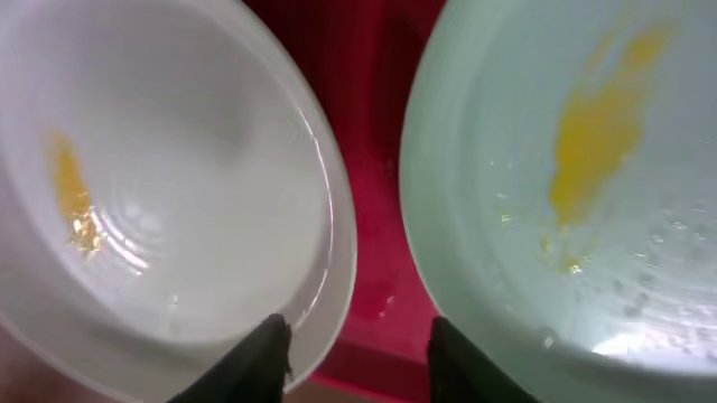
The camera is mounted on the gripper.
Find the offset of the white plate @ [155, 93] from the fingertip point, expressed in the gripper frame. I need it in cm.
About 7.5 centimetres left, 5.1 centimetres up and 6.7 centimetres forward.
